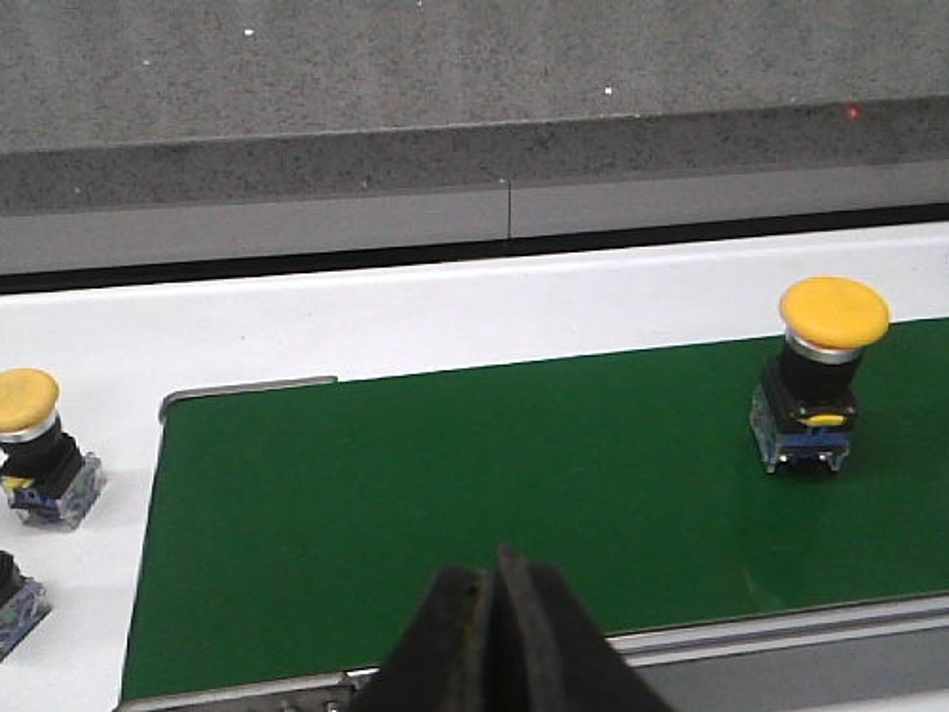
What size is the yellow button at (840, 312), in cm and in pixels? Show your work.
Real size ≈ 3.7 cm
Opposite edges: (781, 312), (887, 312)
Size in pixels = 887 − 781 = 106 px
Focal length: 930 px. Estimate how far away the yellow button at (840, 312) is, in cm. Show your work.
Distance from the camera = focal length × real size / size in pixels = 930 × 3.7 / 106 = 32.5 cm
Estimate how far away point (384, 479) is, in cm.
38.5
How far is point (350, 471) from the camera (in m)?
0.387
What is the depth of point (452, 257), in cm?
61.7
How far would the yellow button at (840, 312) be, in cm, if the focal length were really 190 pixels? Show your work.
Distance from the camera = focal length × real size / size in pixels = 190 × 3.7 / 106 = 6.6 cm
